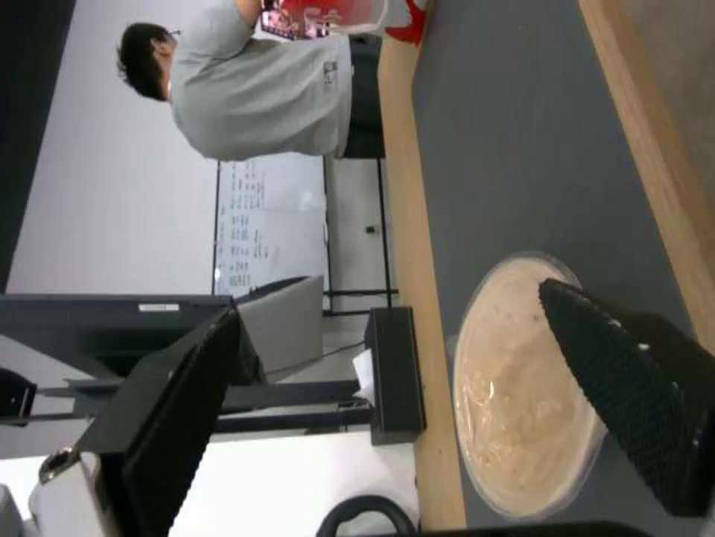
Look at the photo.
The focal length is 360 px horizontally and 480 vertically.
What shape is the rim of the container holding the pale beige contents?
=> Round
How far away does the bowl at (515, 403) sit from the point where this was shot (m)? Roughly is fine. Digits only.
=> 0.3
Pick the farther one: the point at (342, 374) or the point at (547, 121).
=> point at (342, 374)
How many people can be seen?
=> One person
How far is the point at (37, 364) from where the picture was taken (m)? Roughly is fine. Digits only.
=> 2.8
whats closer to the camera the point at (372, 277) or the point at (413, 99)
=> point at (413, 99)
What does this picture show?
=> A sideways view from a gripper with dark textured fingers over a grey, wood-edged surface holding a container of pale beige contents, with a person in a grey shirt, a whiteboard and a monitor in the background.
